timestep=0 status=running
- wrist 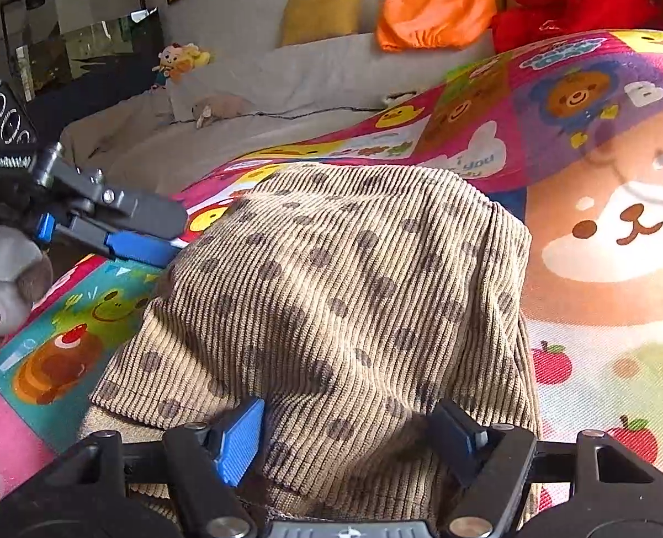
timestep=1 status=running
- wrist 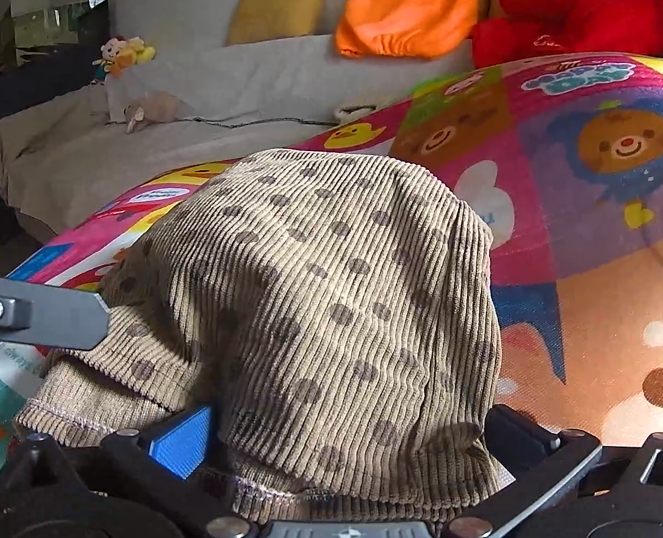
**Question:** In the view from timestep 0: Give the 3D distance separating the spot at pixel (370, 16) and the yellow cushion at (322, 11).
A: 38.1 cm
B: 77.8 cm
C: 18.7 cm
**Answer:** C

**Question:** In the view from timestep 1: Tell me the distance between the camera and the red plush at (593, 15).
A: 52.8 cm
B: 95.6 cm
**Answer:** A

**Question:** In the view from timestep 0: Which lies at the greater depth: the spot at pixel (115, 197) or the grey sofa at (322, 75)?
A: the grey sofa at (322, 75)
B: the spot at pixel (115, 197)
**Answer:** A

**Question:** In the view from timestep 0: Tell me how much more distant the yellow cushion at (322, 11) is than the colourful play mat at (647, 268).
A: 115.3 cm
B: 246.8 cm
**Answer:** A

